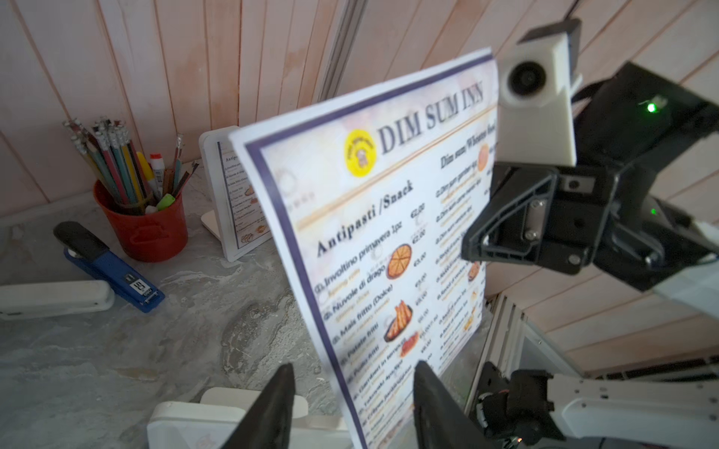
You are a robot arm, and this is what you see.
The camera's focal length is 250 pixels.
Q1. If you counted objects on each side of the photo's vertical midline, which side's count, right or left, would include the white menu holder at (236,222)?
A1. left

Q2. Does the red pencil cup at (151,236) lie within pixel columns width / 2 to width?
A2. no

